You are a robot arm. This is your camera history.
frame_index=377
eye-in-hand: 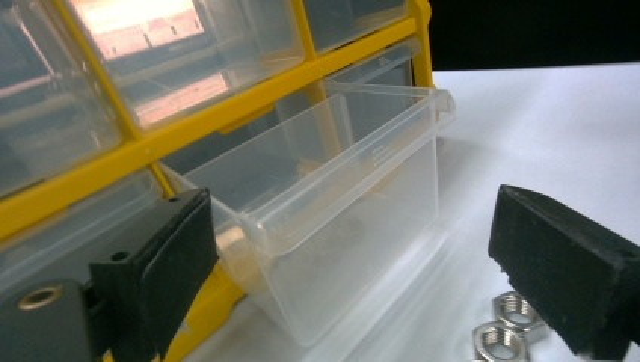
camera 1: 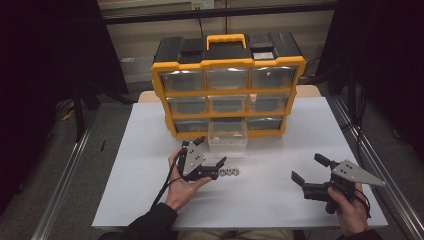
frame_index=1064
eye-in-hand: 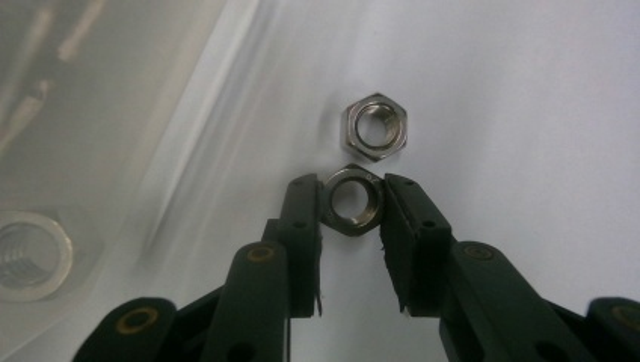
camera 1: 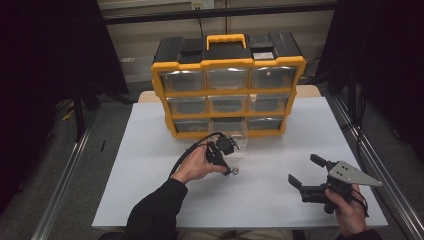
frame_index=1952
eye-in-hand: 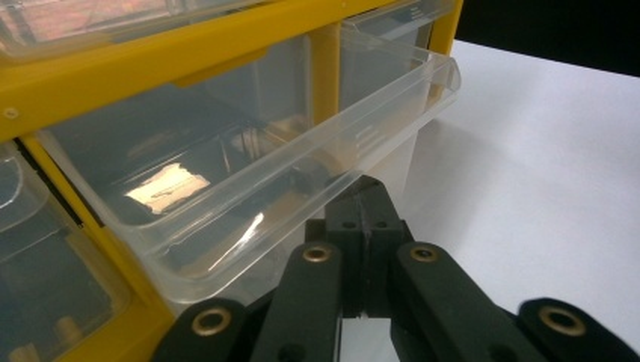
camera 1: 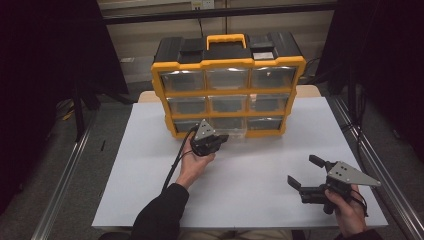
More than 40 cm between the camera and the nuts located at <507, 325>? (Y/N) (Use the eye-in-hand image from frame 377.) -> N
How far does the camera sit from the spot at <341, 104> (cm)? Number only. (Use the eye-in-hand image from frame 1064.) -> 12.0
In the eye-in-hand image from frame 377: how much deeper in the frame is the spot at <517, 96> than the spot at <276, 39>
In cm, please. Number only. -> 16.1
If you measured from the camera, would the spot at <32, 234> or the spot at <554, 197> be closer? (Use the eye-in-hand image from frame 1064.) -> spot at <32, 234>
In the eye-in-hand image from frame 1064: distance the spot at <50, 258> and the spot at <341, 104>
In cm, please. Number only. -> 11.3
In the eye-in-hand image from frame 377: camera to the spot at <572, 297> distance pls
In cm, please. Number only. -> 6.8
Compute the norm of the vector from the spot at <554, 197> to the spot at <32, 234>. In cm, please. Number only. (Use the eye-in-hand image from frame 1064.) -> 19.3
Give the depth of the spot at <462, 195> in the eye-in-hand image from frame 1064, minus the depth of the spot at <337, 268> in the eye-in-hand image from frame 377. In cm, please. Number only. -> -3.7
